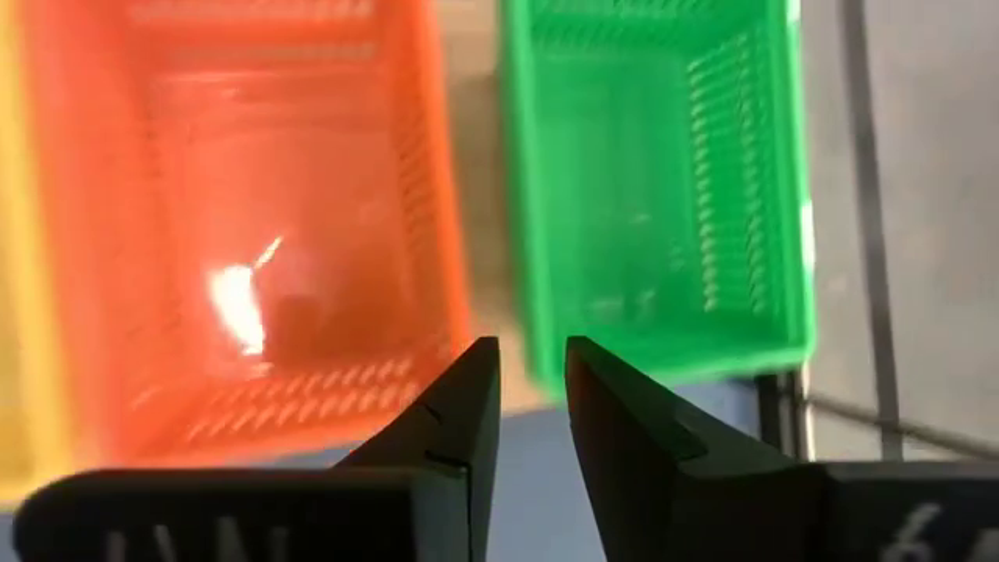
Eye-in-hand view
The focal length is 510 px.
Should a person facing the camera turn left to look at the green basket located at (x=657, y=119)? -> yes
If only the left half of the picture were kept, would the green basket located at (x=657, y=119) be cropped out? -> yes
